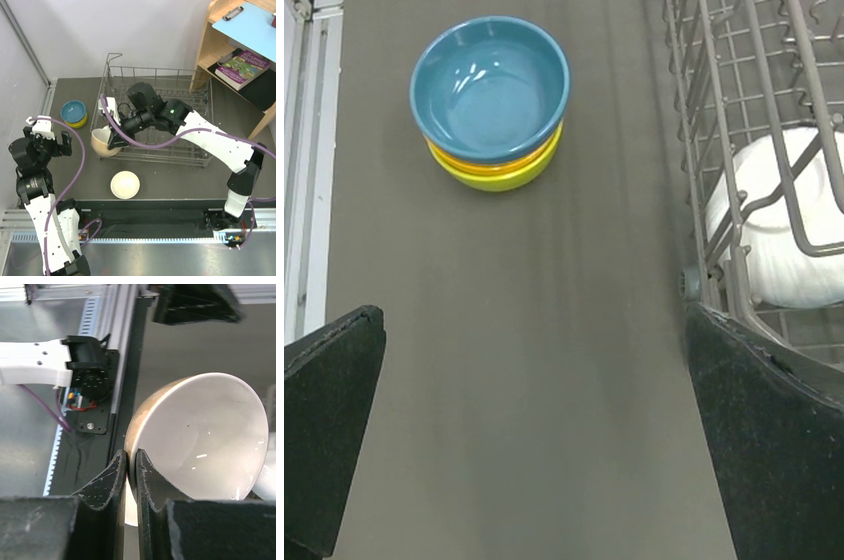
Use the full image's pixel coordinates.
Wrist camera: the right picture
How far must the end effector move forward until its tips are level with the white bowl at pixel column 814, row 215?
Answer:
120 mm
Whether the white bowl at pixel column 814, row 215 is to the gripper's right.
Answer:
yep
